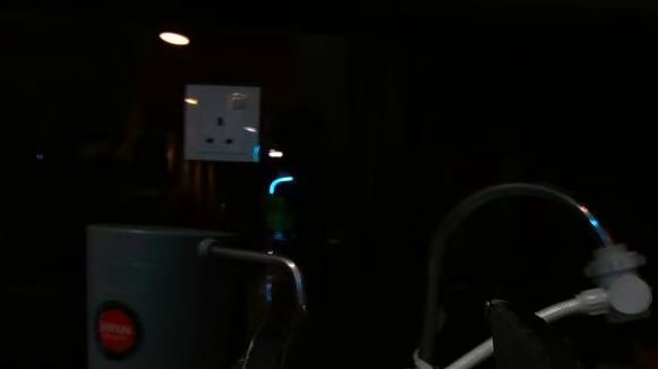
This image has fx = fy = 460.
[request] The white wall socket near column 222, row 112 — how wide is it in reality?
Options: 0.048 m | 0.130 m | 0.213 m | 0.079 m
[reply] 0.079 m
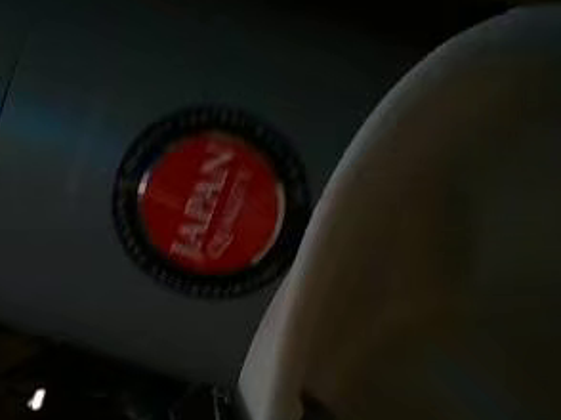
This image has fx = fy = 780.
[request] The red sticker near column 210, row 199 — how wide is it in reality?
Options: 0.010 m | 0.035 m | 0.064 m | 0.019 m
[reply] 0.035 m
